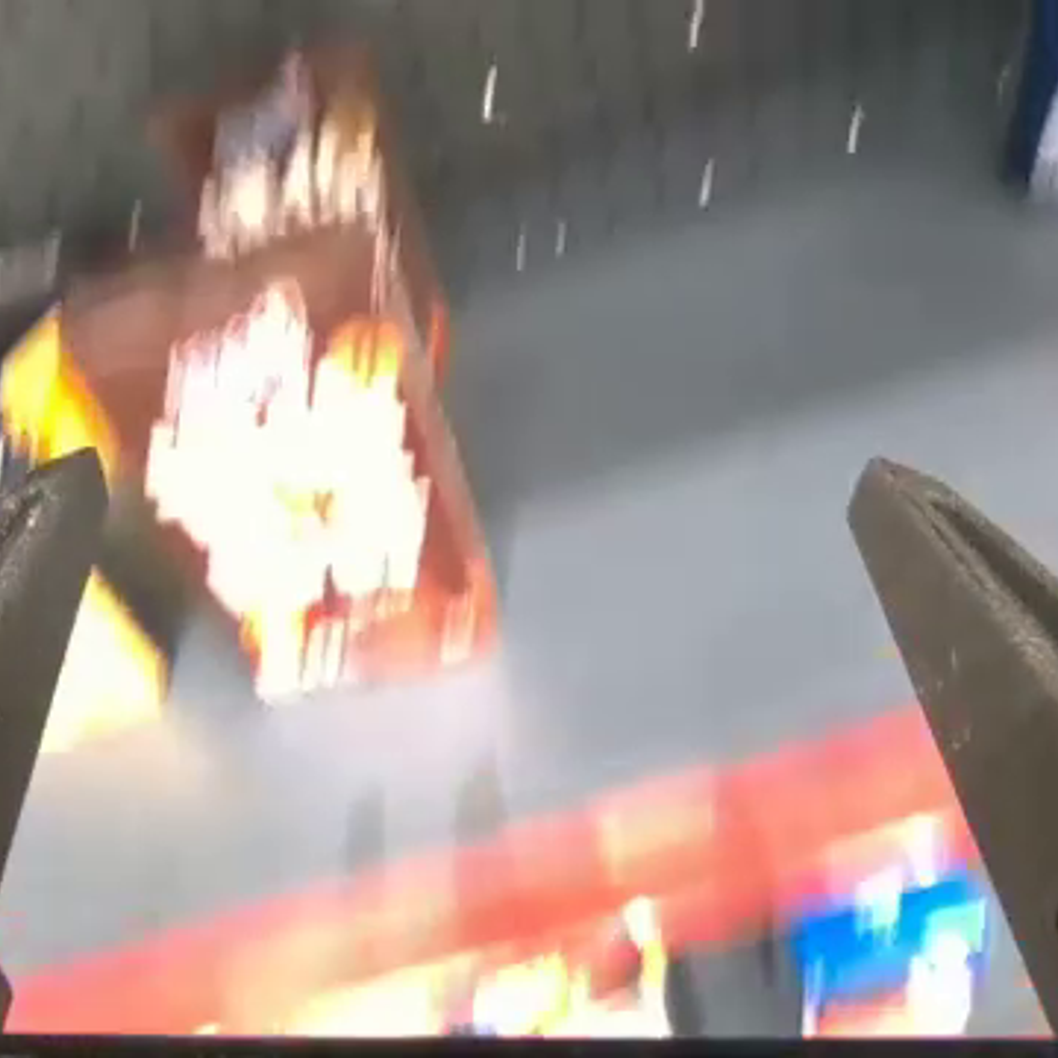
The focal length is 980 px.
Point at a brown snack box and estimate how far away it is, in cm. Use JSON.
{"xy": [257, 368], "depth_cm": 24.5}
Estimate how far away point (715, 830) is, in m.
0.27
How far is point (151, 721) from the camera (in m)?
0.34
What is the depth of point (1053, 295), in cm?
37.7
